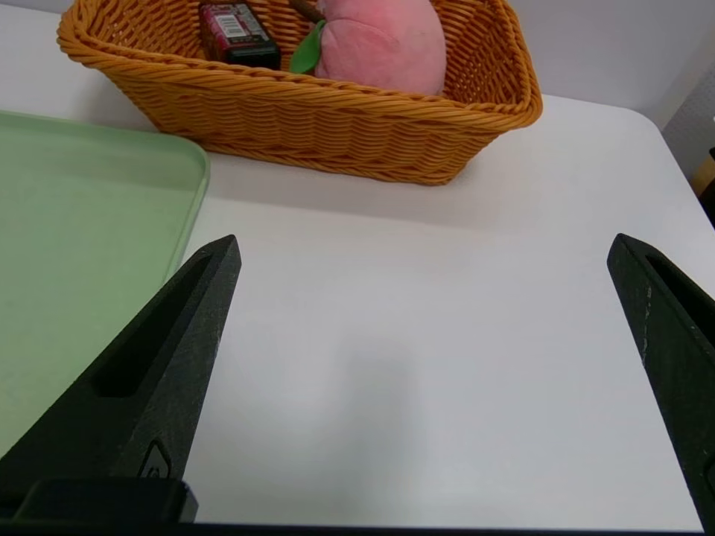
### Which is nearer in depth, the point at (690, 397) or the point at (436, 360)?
the point at (690, 397)

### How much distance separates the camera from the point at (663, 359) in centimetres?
9.7 centimetres

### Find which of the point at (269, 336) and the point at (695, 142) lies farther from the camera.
the point at (695, 142)

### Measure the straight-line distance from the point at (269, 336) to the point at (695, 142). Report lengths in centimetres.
152.6 centimetres

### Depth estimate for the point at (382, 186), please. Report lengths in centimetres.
37.9 centimetres

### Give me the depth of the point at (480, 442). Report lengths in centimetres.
25.0 centimetres

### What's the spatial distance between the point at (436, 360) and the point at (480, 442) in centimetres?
5.2 centimetres

